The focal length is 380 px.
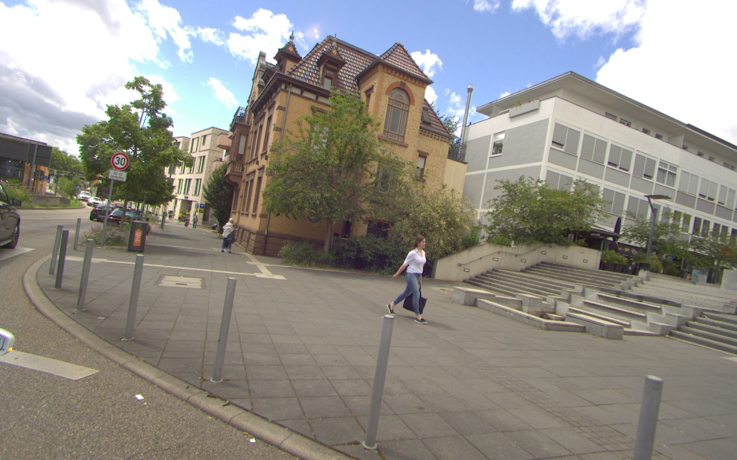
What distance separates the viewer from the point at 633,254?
102 ft

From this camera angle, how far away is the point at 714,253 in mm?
29919

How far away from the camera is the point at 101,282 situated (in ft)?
23.9

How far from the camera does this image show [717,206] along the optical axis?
34.8 meters

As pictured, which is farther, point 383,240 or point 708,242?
point 708,242

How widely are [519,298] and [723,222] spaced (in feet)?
117

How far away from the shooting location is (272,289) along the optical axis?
926 cm

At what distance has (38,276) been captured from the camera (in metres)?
7.05

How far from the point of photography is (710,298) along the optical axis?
12874 mm

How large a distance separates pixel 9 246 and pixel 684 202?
43504mm

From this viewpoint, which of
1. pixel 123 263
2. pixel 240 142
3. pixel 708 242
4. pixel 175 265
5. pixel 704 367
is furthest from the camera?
pixel 708 242

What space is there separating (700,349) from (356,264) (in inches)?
497

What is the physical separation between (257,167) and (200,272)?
543 inches

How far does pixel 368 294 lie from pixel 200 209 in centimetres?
5231

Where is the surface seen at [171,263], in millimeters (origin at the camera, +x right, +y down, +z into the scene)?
(-6177, 686, 11754)

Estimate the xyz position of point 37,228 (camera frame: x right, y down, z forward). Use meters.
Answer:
(-15.64, -0.54, 17.78)

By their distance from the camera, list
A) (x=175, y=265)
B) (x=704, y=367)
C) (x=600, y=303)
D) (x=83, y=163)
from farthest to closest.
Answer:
(x=83, y=163)
(x=600, y=303)
(x=175, y=265)
(x=704, y=367)

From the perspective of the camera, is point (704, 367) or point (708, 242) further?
point (708, 242)

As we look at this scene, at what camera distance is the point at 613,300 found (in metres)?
13.0

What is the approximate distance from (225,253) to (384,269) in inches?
311

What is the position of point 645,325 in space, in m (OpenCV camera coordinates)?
(8.26, 2.46, 11.38)

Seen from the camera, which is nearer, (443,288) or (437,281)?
(443,288)

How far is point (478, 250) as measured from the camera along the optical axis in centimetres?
1888
